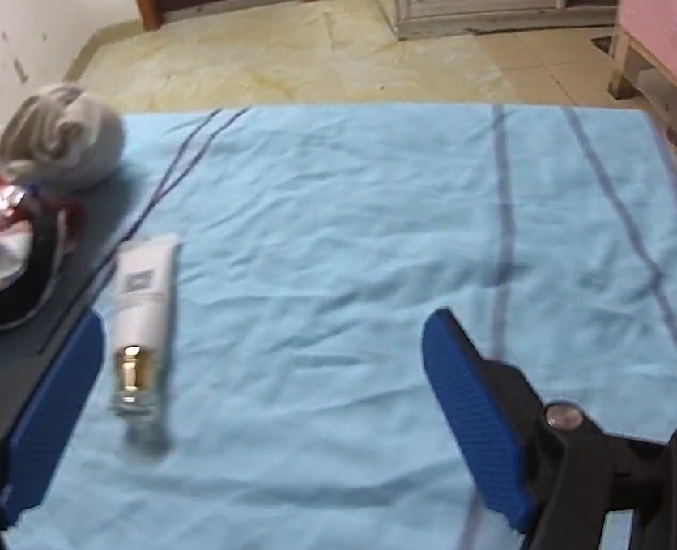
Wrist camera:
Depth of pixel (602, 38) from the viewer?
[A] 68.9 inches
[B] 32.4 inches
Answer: A
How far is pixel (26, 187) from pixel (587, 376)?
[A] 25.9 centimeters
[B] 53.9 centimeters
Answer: A
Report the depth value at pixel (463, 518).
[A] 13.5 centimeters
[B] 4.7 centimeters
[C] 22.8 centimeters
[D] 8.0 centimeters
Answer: A
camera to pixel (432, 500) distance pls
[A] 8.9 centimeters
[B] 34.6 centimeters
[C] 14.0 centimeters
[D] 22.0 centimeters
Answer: C
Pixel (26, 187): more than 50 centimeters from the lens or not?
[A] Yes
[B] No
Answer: B
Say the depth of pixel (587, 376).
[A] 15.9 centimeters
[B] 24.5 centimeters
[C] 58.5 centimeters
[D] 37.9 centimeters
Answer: A
